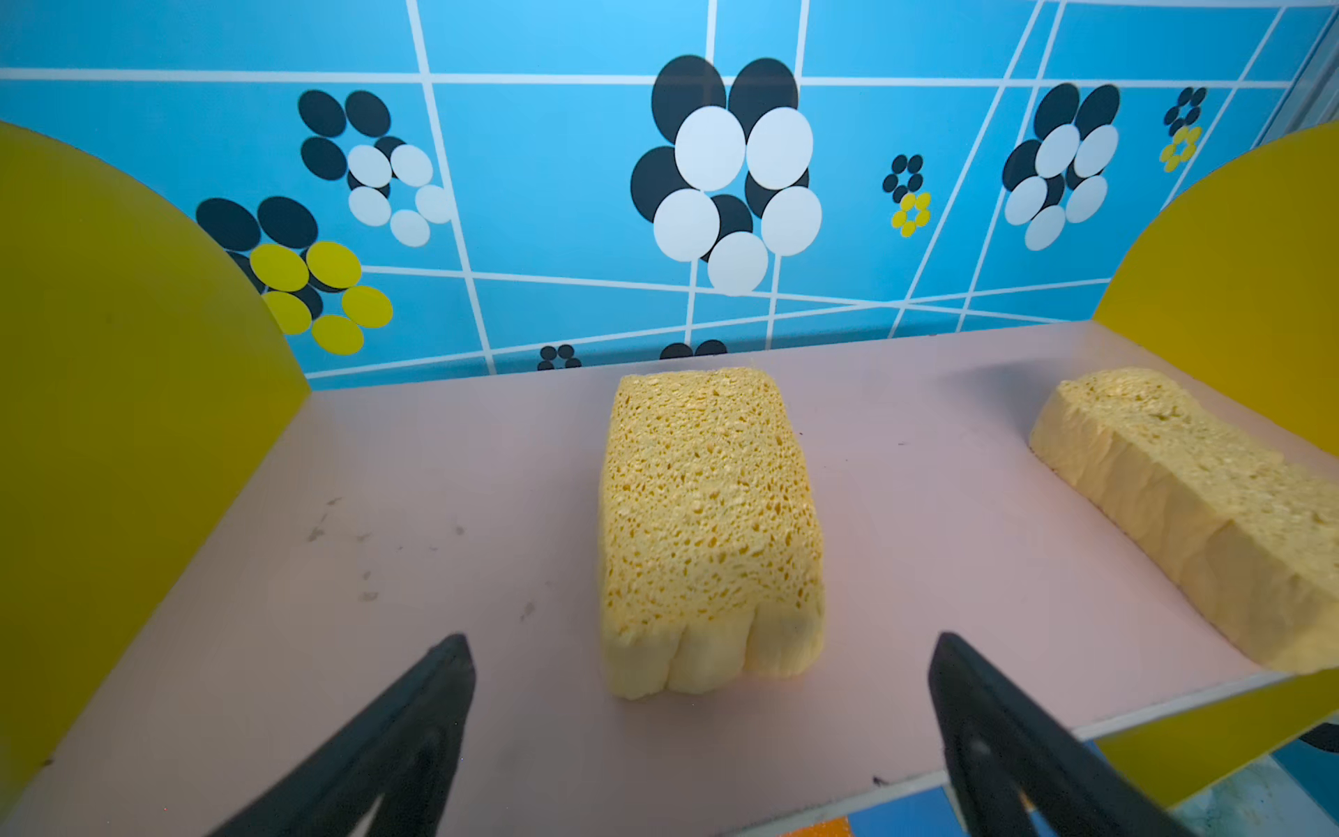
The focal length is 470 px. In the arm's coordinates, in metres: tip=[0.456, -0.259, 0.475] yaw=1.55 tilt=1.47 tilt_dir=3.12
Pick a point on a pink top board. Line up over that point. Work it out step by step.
Pink top board: pixel (434, 506)
Going straight down, the gripper lands at: (683, 779)
Error right in the image ≈ -0.103 m
Error up in the image ≈ 0.084 m
Image right, in the arm's axes = (cos(yaw), sin(yaw)) = (cos(1.55), sin(1.55)) = (0.021, 1.000)
Image up, in the arm's axes = (-sin(yaw), cos(yaw)) = (-1.000, 0.021)
Move = error right · image right + error up · image up = -0.103 · (0.021, 1.000) + 0.084 · (-1.000, 0.021) = (-0.086, -0.101) m
Target = tip + move = (0.456, -0.259) + (-0.086, -0.101) = (0.370, -0.360) m
Distance to move = √((-0.086)² + (-0.101)²) = 0.133 m
Lined up before moving (within 0.02 m)? 0.133 ≥ 0.02, so no
